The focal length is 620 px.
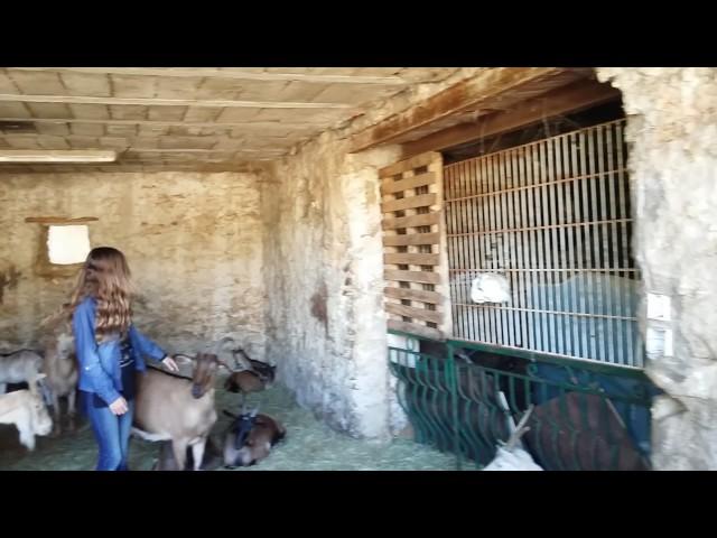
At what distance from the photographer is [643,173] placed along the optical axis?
2738 millimetres

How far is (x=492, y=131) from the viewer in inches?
161

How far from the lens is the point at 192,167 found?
8055 mm

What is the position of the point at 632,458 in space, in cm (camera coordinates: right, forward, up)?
(149, 338, -103)

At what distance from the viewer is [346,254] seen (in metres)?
5.41

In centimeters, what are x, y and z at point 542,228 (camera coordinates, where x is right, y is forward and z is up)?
(113, 381, 25)

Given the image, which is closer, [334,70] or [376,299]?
[334,70]

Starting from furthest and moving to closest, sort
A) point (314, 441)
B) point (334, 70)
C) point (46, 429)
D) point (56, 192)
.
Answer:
point (56, 192), point (314, 441), point (46, 429), point (334, 70)

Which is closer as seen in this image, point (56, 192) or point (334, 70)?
point (334, 70)

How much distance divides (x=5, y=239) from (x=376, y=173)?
5.29 metres

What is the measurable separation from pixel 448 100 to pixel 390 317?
7.05 feet

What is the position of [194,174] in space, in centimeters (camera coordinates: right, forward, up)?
(-222, 843, 128)

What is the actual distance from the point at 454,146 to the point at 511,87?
1285mm

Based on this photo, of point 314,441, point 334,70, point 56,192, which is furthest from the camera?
point 56,192

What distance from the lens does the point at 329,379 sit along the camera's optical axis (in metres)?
5.90

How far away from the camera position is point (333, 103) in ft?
15.0

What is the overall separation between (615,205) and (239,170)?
5929mm

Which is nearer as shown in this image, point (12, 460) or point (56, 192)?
point (12, 460)

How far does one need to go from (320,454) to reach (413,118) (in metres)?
2.85

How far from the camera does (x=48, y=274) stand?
798cm

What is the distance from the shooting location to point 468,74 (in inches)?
142

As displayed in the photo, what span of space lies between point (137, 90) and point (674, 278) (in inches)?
130

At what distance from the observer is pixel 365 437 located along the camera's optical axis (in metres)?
5.32
